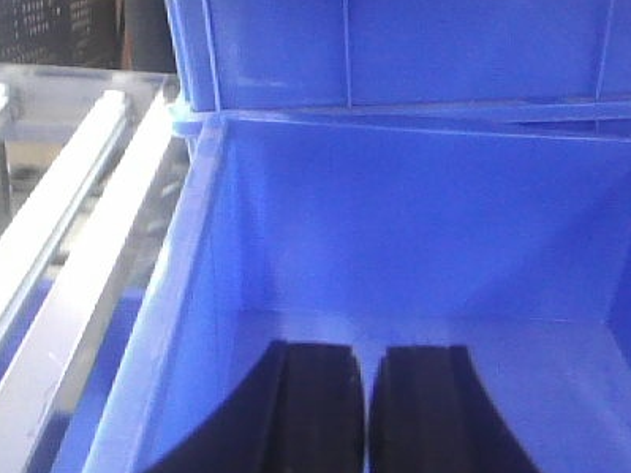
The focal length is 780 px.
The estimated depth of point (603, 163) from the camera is 55.1 cm.
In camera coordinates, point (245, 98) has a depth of 56.3 cm.
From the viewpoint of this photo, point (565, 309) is 60.9 cm away.
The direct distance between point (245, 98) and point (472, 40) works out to 16.6 cm.
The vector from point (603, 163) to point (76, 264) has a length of 39.6 cm.
